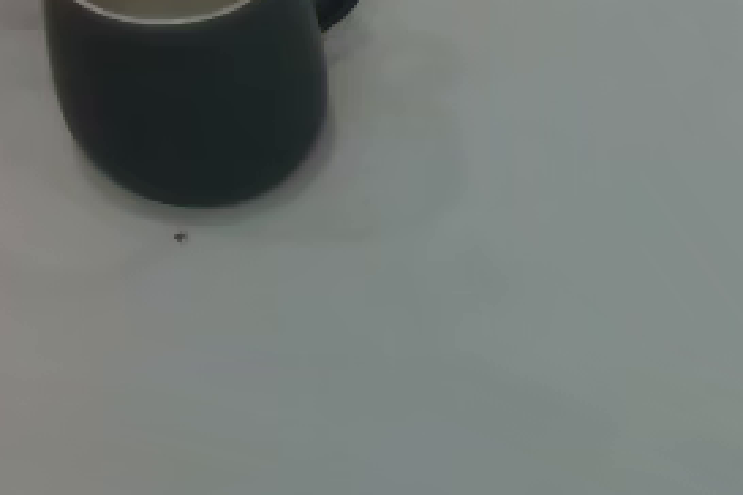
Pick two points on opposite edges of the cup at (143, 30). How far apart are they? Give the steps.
Real size ≈ 9.3 cm
Edge pixels: (44, 19), (323, 52)
Size in pixels = √((323 − 44)² + (52 − 19)²) = 281 px
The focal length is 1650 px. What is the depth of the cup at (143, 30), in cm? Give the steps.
Distance from the camera = focal length × real size / size in pixels = 1650 × 9.3 / 281 = 54.6 cm
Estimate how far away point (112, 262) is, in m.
0.585
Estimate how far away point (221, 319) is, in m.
0.575
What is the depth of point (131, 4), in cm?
58.1
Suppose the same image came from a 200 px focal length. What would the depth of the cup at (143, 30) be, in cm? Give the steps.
Distance from the camera = focal length × real size / size in pixels = 200 × 9.3 / 281 = 6.6 cm
